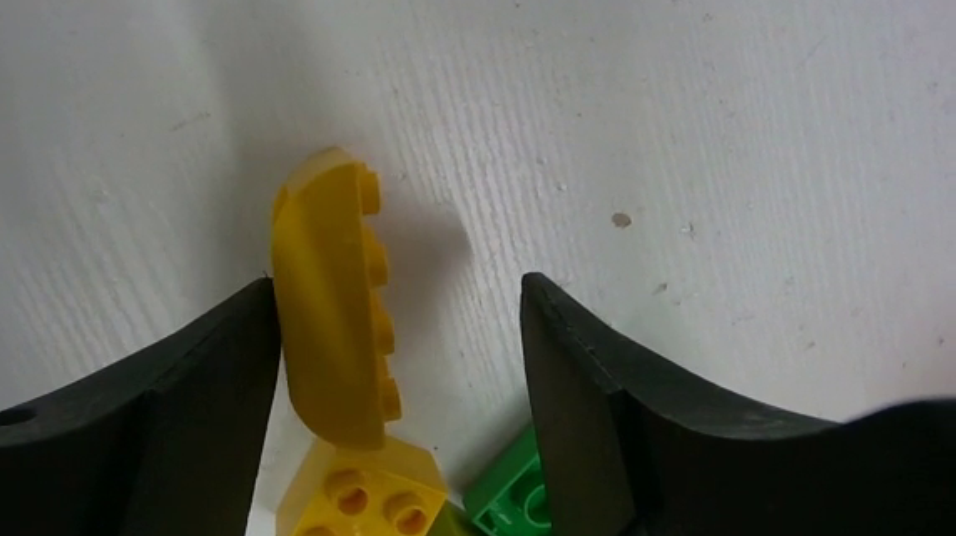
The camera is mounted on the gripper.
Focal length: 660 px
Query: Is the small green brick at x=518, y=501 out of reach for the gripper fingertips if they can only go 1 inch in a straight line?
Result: yes
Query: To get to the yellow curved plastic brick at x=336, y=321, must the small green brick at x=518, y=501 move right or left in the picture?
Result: left
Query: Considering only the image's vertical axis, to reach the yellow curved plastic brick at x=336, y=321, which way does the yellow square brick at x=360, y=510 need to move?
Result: up
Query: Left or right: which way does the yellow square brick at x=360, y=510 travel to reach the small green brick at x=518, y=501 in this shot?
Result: right
